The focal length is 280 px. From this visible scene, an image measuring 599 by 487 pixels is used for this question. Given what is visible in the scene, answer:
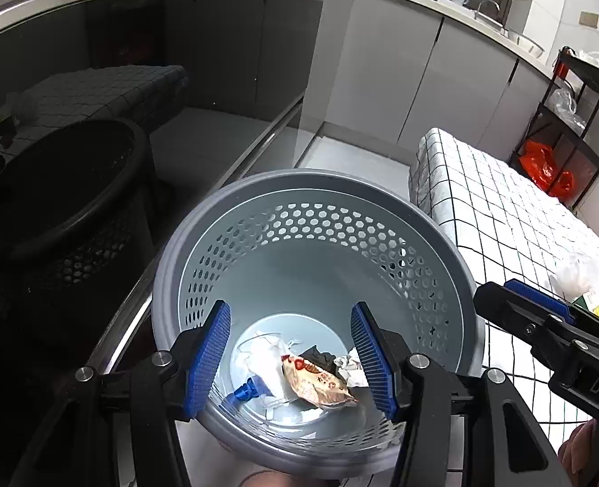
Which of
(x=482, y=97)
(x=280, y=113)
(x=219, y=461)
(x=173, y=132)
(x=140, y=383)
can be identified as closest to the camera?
(x=140, y=383)

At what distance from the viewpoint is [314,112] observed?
2.848 feet

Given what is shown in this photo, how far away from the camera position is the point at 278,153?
1.977ft

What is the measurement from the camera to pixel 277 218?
290mm

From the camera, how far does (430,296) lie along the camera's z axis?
0.254 meters

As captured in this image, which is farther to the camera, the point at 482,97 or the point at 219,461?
the point at 482,97

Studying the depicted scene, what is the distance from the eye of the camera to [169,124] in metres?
0.213

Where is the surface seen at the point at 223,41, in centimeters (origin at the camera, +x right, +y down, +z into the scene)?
(-7.7, -20.8, 22.0)

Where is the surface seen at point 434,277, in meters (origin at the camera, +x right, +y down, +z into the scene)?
(0.135, 0.034, 0.251)

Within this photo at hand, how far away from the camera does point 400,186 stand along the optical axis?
1.076 m

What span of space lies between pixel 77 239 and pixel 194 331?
0.171 meters

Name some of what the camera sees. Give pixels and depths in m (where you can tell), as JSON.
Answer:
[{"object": "grey perforated waste bin", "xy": [439, 269], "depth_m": 0.246}, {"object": "black shelf rack", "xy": [586, 147]}, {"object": "blue cap", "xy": [246, 392], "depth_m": 0.326}, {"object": "orange bag", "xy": [544, 170]}, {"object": "snack wrapper", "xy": [318, 383], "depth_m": 0.313}]

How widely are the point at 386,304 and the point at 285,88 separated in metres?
0.423

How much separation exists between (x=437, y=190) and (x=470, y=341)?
252 millimetres

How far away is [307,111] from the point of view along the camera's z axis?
2.417 feet

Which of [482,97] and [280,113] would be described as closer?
[280,113]

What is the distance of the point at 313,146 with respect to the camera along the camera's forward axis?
1140 mm

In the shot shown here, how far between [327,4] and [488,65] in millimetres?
725
